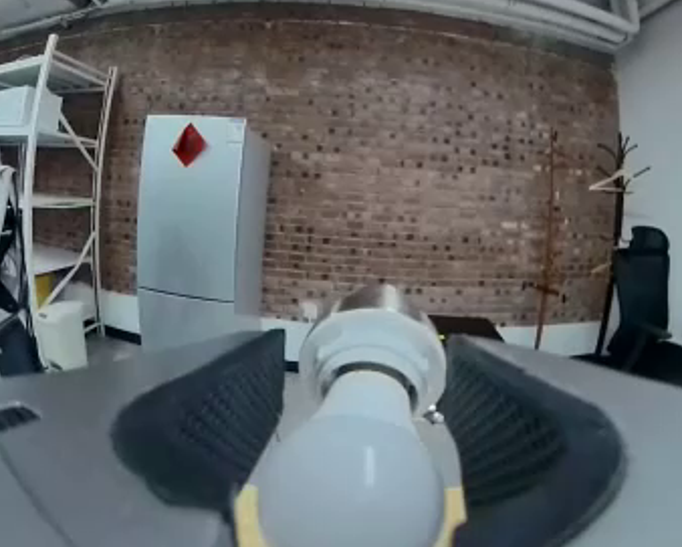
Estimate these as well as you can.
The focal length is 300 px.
Point to a white fridge. Don't guess: give 'null' if it isn't shown.
Answer:
198,225
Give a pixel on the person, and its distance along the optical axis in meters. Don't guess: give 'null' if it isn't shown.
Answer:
null
I want to know how far the spot at 606,59 is from the spot at 99,124. I need it in meters.
Answer:
4.10
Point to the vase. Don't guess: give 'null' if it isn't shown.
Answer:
null
Would you say the spot at 422,93 lies more than 1 m from where the camera is? True or false?
Answer:
True
